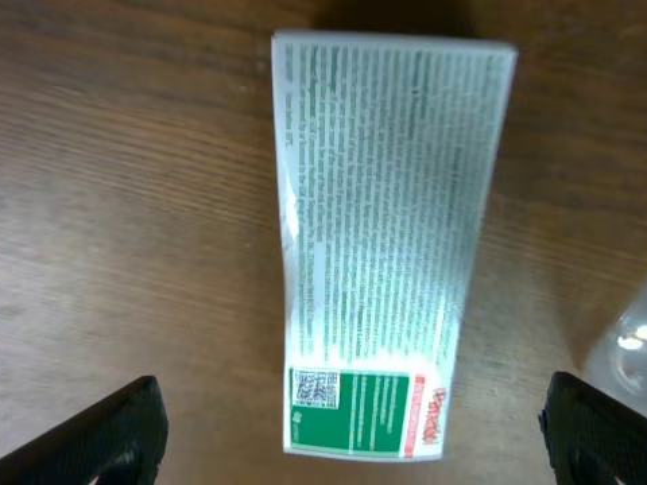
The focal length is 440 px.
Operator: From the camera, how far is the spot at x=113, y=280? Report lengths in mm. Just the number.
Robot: 150
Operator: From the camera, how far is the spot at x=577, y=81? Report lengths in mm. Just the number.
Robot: 113
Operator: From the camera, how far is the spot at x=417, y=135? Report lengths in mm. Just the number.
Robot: 95
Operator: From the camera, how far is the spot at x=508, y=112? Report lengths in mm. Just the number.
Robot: 117
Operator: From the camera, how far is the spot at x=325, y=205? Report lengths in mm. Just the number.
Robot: 103
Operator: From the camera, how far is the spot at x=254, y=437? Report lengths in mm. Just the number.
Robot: 174
